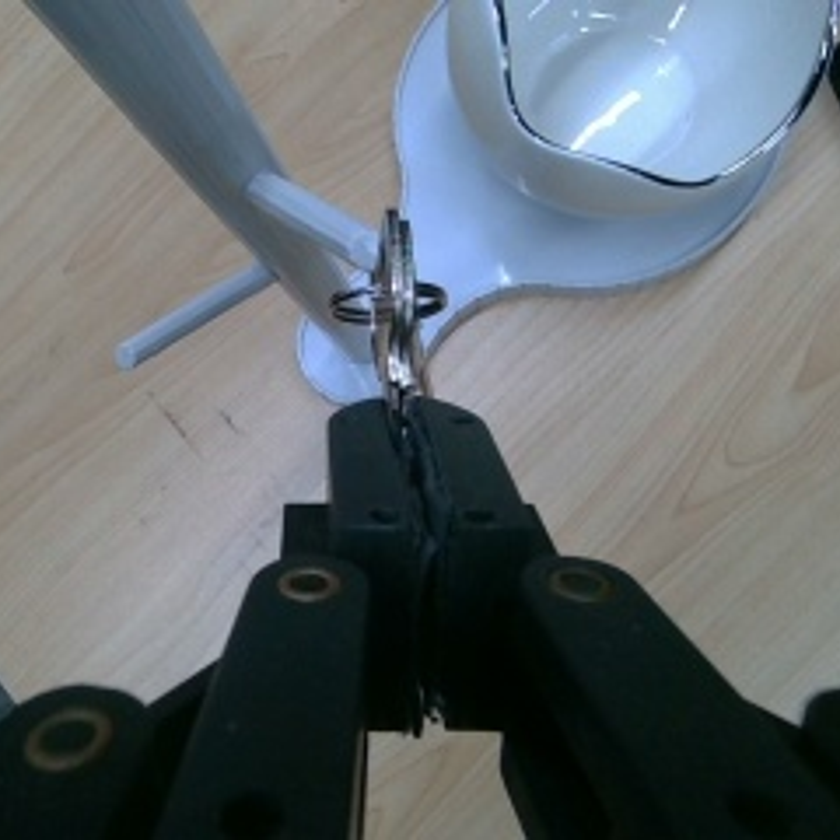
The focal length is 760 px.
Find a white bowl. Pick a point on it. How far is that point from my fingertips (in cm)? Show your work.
Where the fingertips would meet: at (387, 470), depth ≈ 11.4 cm
White bowl: at (628, 96), depth ≈ 32.8 cm
Ahead = object depth - fingertip depth = 32.8 - 11.4 = 21.4 cm
Right of the fingertips ≈ 12.3 cm
Down from the fingertips ≈ -14.8 cm
Distance = √(ahead² + right² + down²) = √(21.4² + 12.3² + (-14.8)²) = 28.8 cm
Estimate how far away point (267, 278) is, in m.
0.220
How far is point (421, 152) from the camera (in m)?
0.345
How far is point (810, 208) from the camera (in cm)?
32.3
